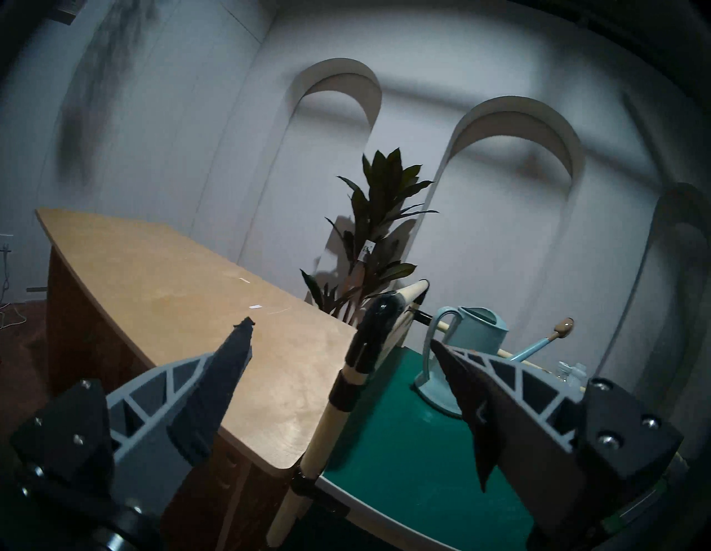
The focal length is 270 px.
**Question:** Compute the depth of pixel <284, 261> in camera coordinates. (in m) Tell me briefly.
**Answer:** About 2.11 m from the camera.

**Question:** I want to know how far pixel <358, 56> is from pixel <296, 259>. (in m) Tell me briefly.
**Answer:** About 1.54 m, straight-line.

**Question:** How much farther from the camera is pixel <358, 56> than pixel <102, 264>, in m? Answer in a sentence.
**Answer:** It's 1.14 m deeper.

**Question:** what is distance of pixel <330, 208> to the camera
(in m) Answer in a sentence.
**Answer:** It's roughly 1.97 m from the lens.

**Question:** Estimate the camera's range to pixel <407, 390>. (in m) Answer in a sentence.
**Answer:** The depth is 0.57 m.

